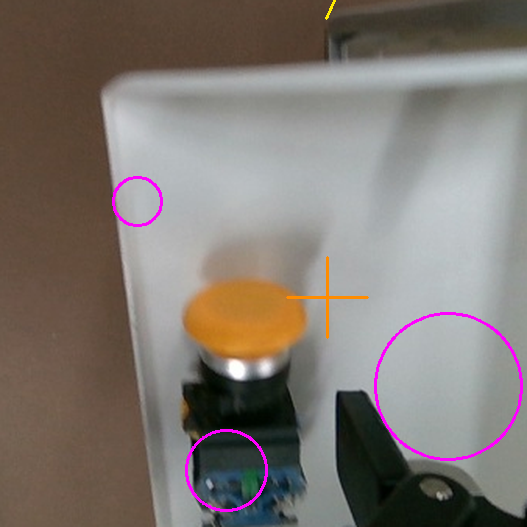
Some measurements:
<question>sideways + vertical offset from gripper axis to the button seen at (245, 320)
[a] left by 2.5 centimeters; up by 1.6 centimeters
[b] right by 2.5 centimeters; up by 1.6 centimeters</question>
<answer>b</answer>
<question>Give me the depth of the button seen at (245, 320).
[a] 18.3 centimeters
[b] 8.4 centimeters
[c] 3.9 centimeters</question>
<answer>a</answer>
